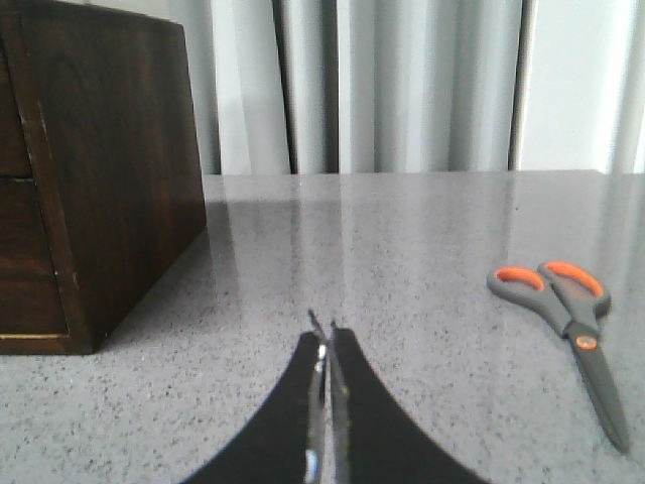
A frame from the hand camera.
**lateral offset of the scissors at pixel (562, 292) from the gripper fingers? Use inches. Format: JSON Count right as positive.**
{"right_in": 6.6}

**Quick sanity check: is the drawer at pixel (30, 301) closer than 20 inches to the end effector tips? Format: JSON**
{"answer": true}

**fingertips to the scissors at pixel (562, 292), forward component along the approach axis only? Use inches. Format: JSON**
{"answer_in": 8.3}

